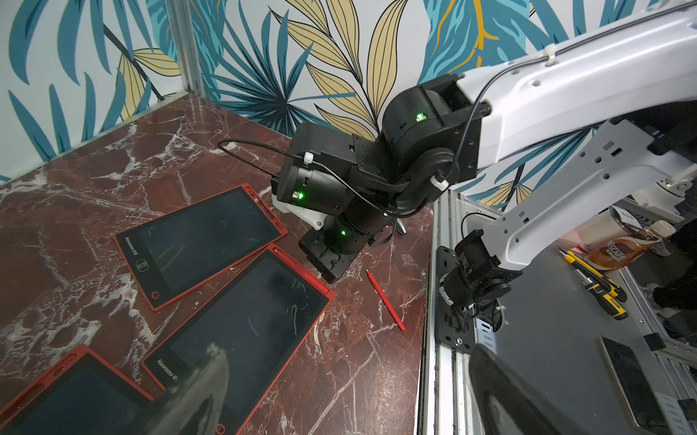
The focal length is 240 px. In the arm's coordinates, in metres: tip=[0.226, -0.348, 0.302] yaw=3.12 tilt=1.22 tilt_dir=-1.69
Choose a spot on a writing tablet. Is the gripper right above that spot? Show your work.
Writing tablet: pixel (177, 249)
Spot straight below the gripper: (285, 422)
Offset right in the picture: about -0.204 m
Offset up in the picture: about 0.198 m
Picture right, in the arm's axes = (cos(yaw), sin(yaw)) = (cos(3.12), sin(3.12)) = (-1.000, 0.022)
Picture up, in the arm's axes = (-sin(yaw), cos(yaw)) = (-0.022, -1.000)
Move = offset right * picture right + offset up * picture up = -0.204 * (-1.000, 0.022) + 0.198 * (-0.022, -1.000) = (0.200, -0.202) m
Target = tip + move = (0.226, -0.348) + (0.200, -0.202) = (0.426, -0.550) m
Length of the move = sqrt(0.200^2 + (-0.202)^2) = 0.284 m
Lined up (within 0.02 m)? 0.284 >= 0.02, so no
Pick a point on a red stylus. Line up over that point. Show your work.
Red stylus: pixel (390, 309)
Spot straight below the gripper: (285, 422)
Offset right in the picture: about 0.157 m
Offset up in the picture: about 0.149 m
Picture right, in the arm's axes = (cos(yaw), sin(yaw)) = (cos(3.12), sin(3.12)) = (-1.000, 0.022)
Picture up, in the arm's axes = (-sin(yaw), cos(yaw)) = (-0.022, -1.000)
Move = offset right * picture right + offset up * picture up = 0.157 * (-1.000, 0.022) + 0.149 * (-0.022, -1.000) = (-0.160, -0.146) m
Target = tip + move = (0.226, -0.348) + (-0.160, -0.146) = (0.066, -0.494) m
Length of the move = sqrt((-0.160)^2 + (-0.146)^2) = 0.217 m
Lined up already (within 0.02 m)? 0.217 >= 0.02, so no
